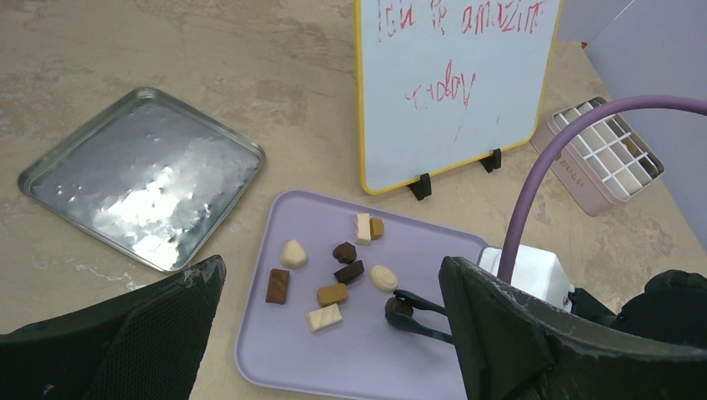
**Question:** To hold on to the tray seen at (146, 177) with a single half-width crop, which side should I cut away, right or left?
A: right
B: left
**Answer:** A

**Question:** If a tool sits on the right side of the brown bar seen at (278, 282) in the camera's view and pushes it sideways, will the brown bar seen at (278, 282) move away from the gripper?
A: yes
B: no
**Answer:** A

